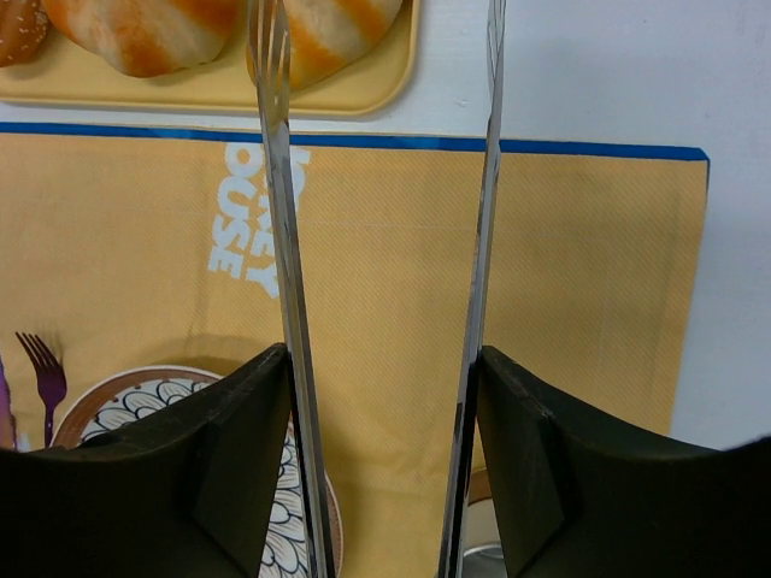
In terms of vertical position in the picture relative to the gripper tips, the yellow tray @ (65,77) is further up.
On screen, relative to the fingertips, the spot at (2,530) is lower.
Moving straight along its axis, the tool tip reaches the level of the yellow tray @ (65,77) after 0.220 m.
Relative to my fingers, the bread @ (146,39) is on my left.
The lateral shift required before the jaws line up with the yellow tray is 0.207 m left.
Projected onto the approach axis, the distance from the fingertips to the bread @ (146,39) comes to 0.182 m.
